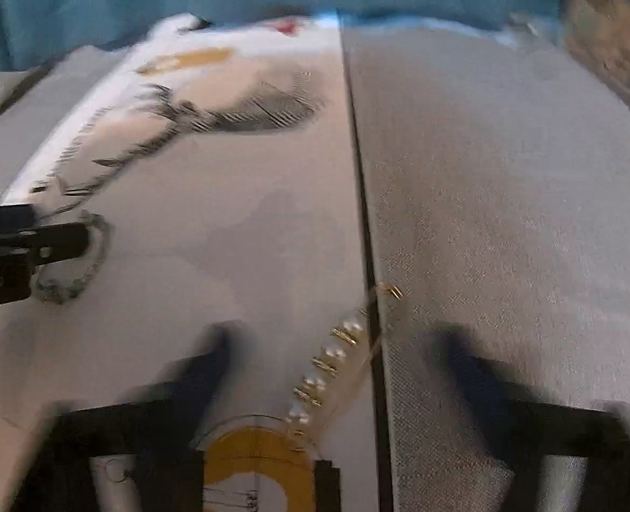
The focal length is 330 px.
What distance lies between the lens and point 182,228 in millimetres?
162

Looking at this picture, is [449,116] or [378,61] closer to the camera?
[449,116]

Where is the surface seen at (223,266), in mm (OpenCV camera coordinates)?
(-42, 5, 147)

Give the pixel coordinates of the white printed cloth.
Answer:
(240, 208)

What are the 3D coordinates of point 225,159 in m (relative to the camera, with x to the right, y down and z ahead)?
(-0.055, -0.058, 0.192)

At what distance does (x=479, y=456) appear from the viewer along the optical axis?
92mm

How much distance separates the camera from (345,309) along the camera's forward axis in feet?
0.43

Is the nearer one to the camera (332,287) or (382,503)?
(382,503)

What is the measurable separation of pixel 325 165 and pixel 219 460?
15.6 centimetres

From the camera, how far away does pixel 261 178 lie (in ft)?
0.59

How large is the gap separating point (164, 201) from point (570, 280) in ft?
0.73

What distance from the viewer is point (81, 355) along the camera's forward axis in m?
0.12

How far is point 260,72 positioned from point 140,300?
230 millimetres

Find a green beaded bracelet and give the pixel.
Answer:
(87,267)

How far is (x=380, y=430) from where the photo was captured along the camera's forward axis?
10.3 centimetres

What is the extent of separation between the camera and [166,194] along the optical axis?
17.7cm

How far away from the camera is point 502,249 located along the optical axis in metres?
0.14

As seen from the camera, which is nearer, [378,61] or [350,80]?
[350,80]

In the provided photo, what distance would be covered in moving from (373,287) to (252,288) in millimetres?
51
